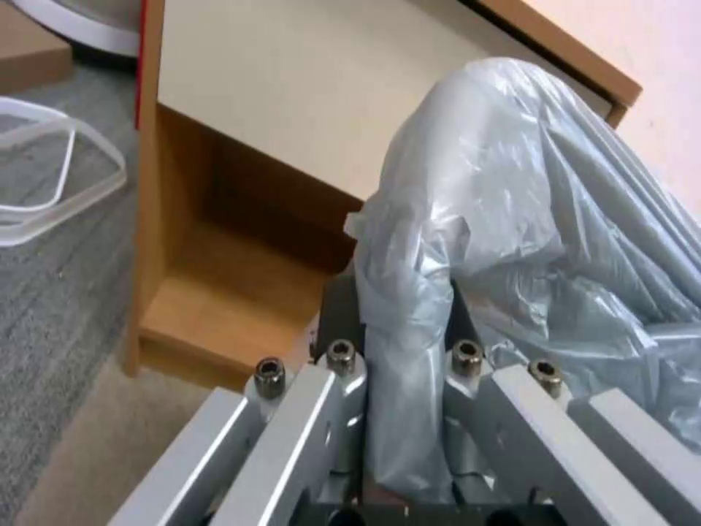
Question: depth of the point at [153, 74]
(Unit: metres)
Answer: Approximately 0.287 metres.

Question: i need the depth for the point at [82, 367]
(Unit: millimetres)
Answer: The camera is 414 millimetres from the point at [82, 367].

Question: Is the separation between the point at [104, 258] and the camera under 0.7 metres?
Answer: yes

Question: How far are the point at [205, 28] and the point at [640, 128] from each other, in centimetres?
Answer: Roughly 77.3 centimetres in a straight line.

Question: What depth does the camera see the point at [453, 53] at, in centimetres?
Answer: Roughly 28.1 centimetres.

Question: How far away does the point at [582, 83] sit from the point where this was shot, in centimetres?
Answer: Maybe 29.1 centimetres.

